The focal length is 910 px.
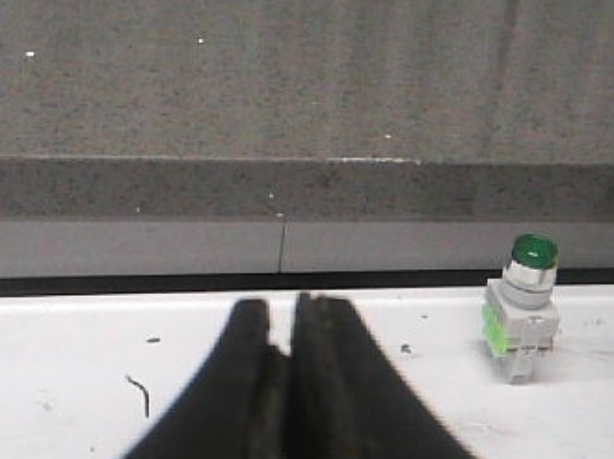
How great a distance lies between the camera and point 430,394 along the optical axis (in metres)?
0.508

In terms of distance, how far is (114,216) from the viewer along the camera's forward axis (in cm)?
53.1

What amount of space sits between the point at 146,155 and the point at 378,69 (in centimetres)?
21.6

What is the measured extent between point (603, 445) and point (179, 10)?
0.463m

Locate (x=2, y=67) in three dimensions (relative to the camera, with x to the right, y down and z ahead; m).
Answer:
(-0.203, -0.108, 0.602)

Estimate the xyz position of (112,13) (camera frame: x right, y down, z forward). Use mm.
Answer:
(-155, -172, 714)

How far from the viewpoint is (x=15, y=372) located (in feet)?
1.621

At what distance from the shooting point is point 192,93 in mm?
595

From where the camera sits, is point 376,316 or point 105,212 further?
point 376,316

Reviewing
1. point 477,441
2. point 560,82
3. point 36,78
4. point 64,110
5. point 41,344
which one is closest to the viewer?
point 477,441

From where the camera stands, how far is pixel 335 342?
0.105 meters

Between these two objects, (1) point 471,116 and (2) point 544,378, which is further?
(1) point 471,116

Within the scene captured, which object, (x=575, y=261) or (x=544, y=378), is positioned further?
(x=575, y=261)

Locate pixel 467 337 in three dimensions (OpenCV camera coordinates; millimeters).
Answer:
(96, 64, 555)

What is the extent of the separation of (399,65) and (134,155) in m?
0.241

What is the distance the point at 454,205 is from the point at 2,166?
0.872ft

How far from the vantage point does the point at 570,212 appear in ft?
1.890

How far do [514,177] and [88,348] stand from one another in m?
0.269

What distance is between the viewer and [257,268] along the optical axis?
0.578 m

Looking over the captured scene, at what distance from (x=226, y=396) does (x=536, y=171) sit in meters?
0.486

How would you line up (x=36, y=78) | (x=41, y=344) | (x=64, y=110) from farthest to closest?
(x=36, y=78), (x=64, y=110), (x=41, y=344)

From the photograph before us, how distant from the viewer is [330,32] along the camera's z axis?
720mm

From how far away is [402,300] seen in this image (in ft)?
1.913
